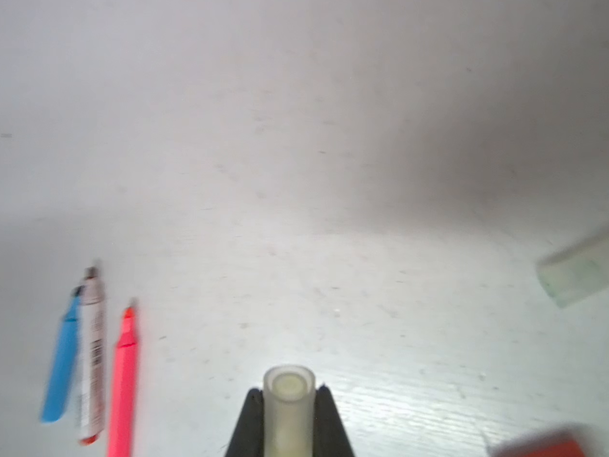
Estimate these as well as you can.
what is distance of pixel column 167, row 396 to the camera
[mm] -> I'd say 238 millimetres.
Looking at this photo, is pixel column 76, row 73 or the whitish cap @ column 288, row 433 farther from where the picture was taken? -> That's pixel column 76, row 73.
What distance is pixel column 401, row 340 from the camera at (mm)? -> Somewhere near 177 millimetres.
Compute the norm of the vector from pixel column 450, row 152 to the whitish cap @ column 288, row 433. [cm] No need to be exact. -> Best guess: 14 centimetres.
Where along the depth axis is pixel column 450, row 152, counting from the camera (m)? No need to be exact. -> That's 0.16 metres.
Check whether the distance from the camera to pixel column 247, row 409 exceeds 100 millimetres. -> no
